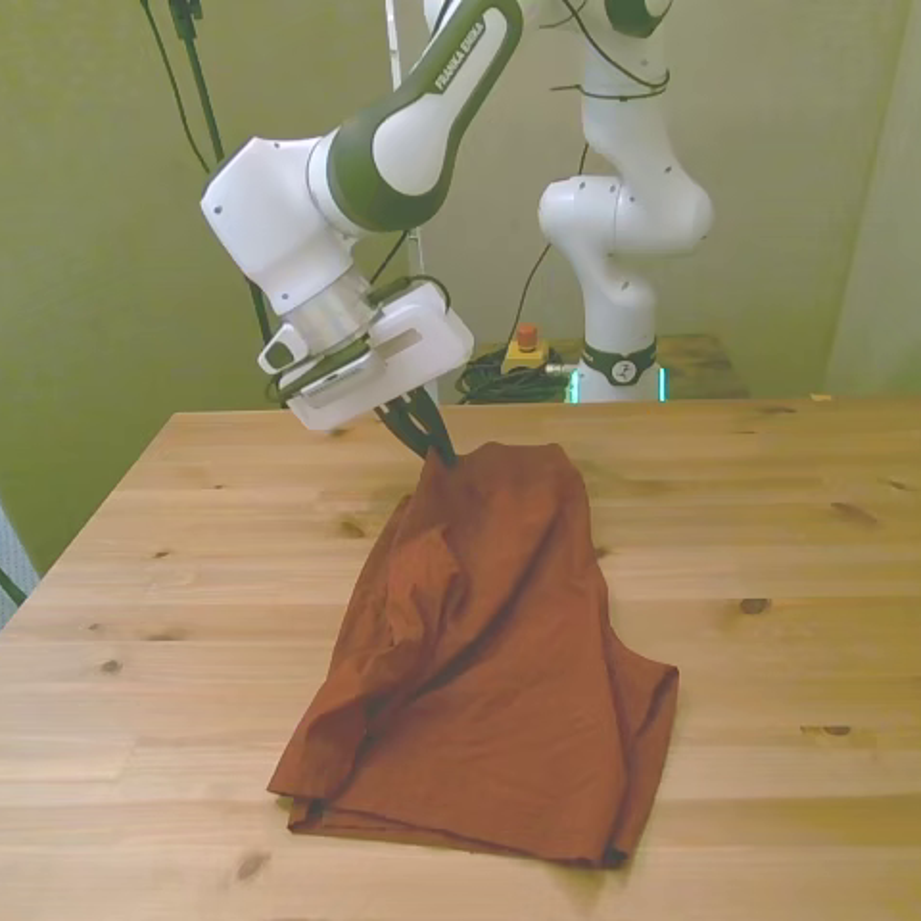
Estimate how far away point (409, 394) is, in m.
0.74
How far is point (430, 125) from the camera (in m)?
0.61
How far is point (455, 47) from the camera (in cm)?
62.7
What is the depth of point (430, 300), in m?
0.68
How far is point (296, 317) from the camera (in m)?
0.67
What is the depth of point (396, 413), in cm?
75.4
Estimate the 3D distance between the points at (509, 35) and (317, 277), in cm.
27.0
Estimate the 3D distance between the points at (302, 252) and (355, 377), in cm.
13.0
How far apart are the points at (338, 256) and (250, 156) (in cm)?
10.5
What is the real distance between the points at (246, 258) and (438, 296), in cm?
16.6
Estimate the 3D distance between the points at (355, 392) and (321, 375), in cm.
3.7
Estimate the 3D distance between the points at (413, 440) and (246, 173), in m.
0.29
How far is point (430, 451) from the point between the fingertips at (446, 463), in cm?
2.3
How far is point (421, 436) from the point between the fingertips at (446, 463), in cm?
4.1
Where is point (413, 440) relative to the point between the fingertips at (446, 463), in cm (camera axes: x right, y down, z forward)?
-3.1, -2.4, -2.4
